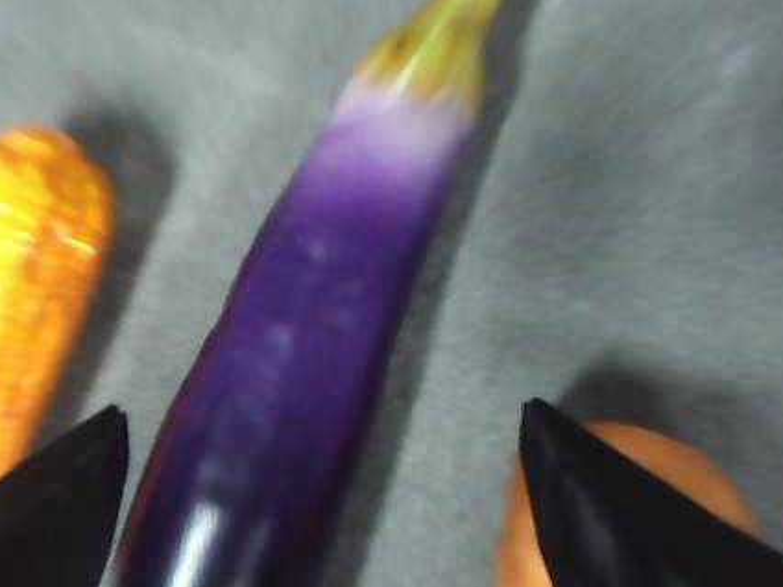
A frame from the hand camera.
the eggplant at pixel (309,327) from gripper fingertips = 5.9cm
